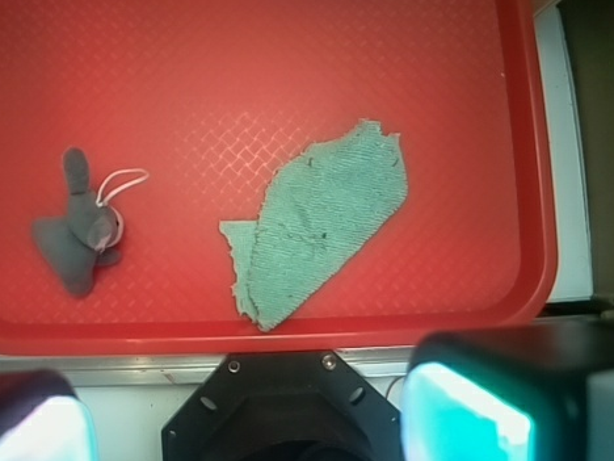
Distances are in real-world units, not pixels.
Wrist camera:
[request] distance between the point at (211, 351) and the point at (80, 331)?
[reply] 87 mm
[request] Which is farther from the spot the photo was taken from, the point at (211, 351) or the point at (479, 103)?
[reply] the point at (479, 103)
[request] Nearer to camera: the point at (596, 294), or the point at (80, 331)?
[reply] the point at (80, 331)
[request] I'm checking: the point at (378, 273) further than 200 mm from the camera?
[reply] yes
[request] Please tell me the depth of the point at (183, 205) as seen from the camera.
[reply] 281 mm
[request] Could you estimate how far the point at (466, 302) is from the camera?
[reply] 300 mm
